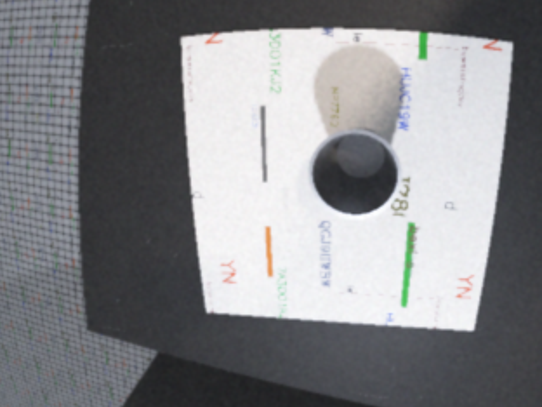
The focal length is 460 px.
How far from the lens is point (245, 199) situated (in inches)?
17.65

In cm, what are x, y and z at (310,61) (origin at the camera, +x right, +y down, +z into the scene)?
(3.1, -12.5, 39.5)

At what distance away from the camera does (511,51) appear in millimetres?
348

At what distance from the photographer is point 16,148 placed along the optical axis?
4.891 ft

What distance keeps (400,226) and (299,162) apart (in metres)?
0.111

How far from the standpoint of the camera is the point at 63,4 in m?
1.292

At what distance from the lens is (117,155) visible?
1.536ft

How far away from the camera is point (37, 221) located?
1567mm

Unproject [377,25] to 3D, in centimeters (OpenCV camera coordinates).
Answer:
(8.5, -15.6, 37.3)

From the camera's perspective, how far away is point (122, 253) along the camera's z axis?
1.656 feet

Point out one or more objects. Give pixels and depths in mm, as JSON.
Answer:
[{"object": "cup", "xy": [355, 173], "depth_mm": 411}]

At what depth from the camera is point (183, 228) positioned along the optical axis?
47.7 cm
